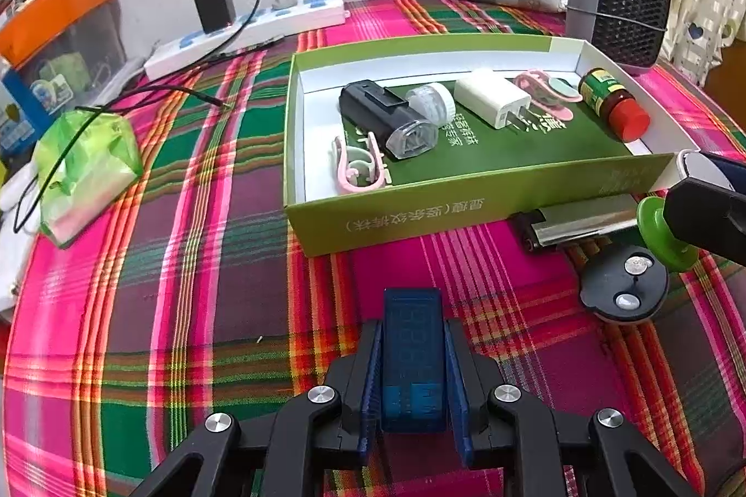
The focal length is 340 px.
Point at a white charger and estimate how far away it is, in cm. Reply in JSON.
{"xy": [487, 94], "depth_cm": 18.8}
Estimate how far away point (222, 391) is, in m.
0.112
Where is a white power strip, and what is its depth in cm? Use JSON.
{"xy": [316, 12], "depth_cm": 30.4}
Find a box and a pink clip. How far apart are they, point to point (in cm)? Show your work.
Box: at (328, 221), depth ≈ 12.9 cm
Pink clip: at (365, 164), depth ≈ 15.9 cm
Offset across the image ≈ 3.1 cm
Depth offset = 15.9 − 12.9 = 3.0 cm
Distance = √(offset across the image² + depth offset²) = √(3.1² + 3.0²) = 4.3 cm
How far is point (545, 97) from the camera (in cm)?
20.5
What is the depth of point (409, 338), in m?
0.111
